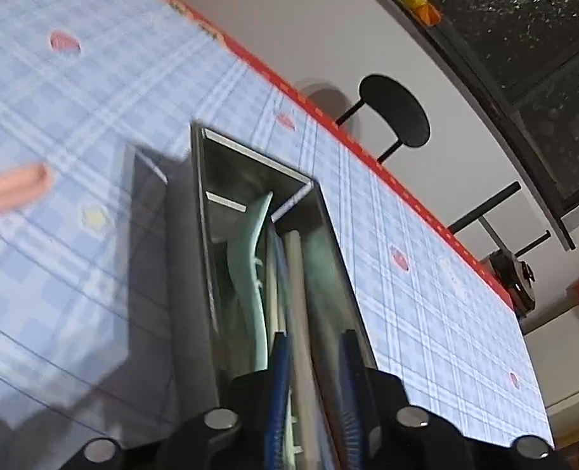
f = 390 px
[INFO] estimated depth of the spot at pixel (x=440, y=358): 12.9 inches
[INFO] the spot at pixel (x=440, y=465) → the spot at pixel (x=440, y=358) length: 12.1 inches
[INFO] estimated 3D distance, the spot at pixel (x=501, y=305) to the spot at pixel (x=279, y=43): 36.9 inches
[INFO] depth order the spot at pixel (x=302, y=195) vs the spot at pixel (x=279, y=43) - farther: The spot at pixel (x=279, y=43)
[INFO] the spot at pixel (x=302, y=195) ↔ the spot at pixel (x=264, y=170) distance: 1.4 inches
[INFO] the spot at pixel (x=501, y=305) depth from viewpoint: 23.3 inches
